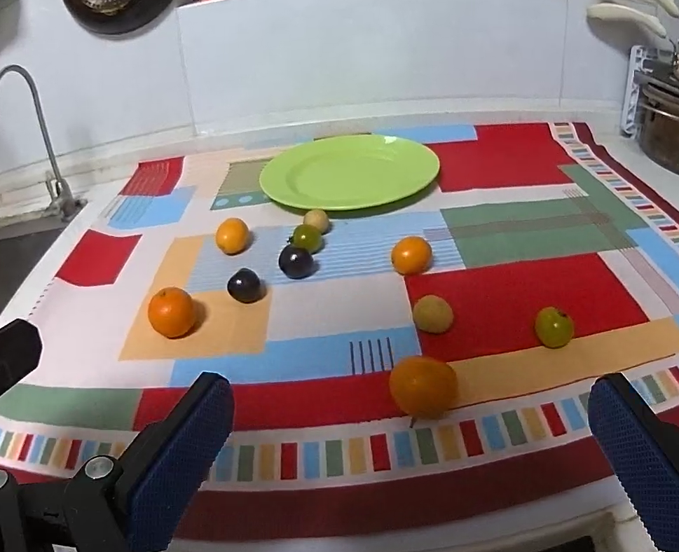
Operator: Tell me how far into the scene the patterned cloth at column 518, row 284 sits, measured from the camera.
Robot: roughly 33.8cm
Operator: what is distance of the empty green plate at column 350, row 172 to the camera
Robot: roughly 53.8cm
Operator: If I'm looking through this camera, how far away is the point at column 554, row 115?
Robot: roughly 59.5cm
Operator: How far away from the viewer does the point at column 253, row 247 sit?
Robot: roughly 42.7cm
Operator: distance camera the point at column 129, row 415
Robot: roughly 27.2cm
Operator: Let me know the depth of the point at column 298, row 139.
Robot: roughly 62.1cm
